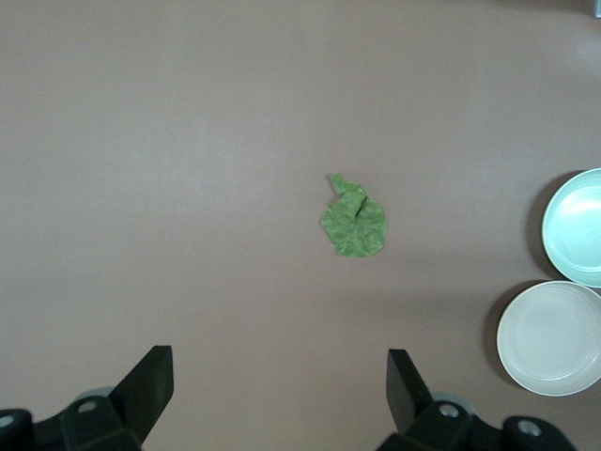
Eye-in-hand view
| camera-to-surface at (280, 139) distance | 0.62 m. |
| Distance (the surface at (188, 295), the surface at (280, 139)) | 0.32 m. |
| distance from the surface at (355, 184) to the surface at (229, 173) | 0.22 m. |
